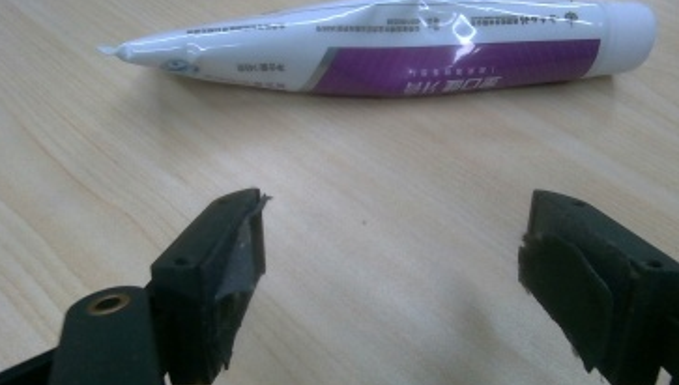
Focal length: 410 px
Is the tube at 401,43 nearer the camera than point 199,8, or is it the reverse? Reply in plain English. The tube at 401,43 is nearer.
From where this photo was taken, how far away is point 470,184? Reply in plain English. It's roughly 5.5 in from the lens.
How much farther away does point 199,6 sit than point 431,189? Reply in plain English. Estimated 2.0 in.
closer to camera: point 272,281 or point 558,154? Reply in plain English. Point 272,281 is in front.
Please report the distance between the lens and point 360,43. Reply in plain English. Approximately 5.5 in.
How far is it from the tube at 401,43 over to point 470,184? Reply in plain English. Best guess: 2.2 in.
Now find how far point 272,281 is from point 199,6. Reply in plain English. About 5.4 in, straight-line.
